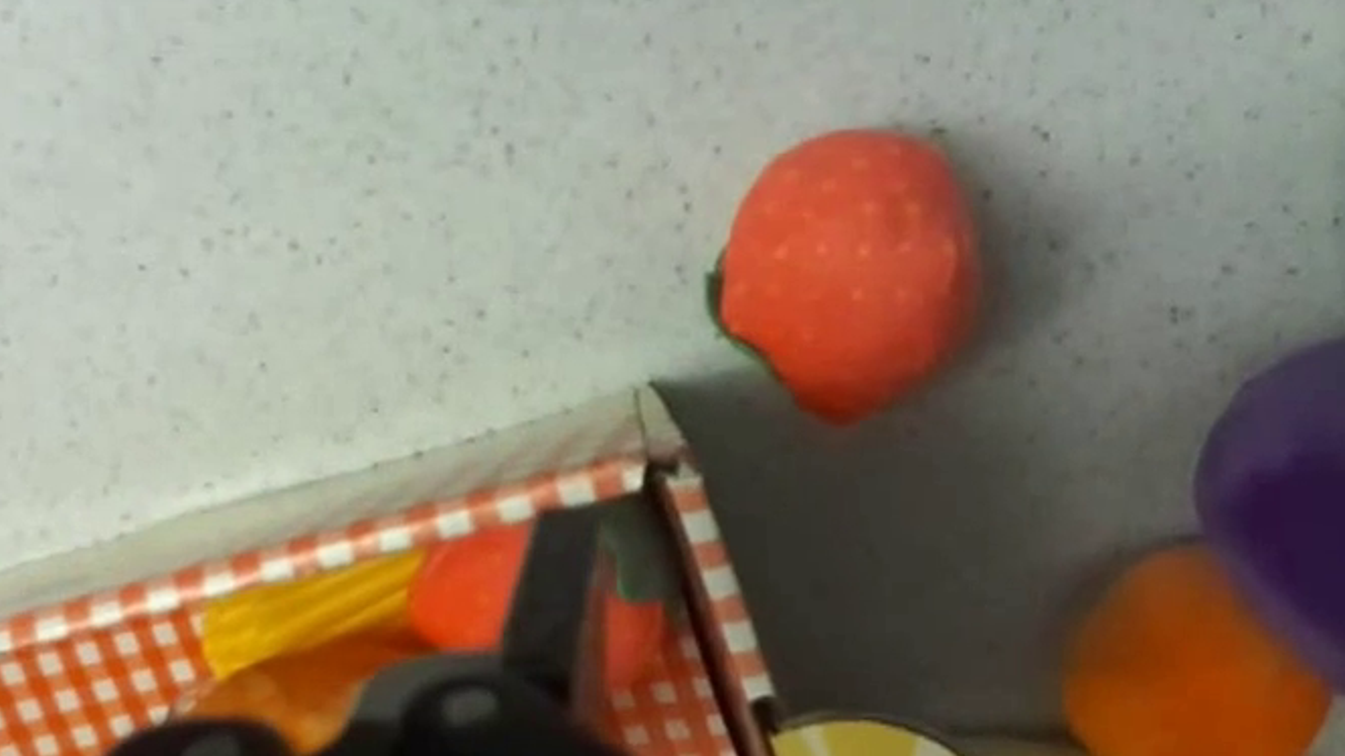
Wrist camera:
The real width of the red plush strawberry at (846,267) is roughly 5.2 cm.
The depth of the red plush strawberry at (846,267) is 28.2 cm.
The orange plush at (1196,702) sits 31.2 cm from the camera.
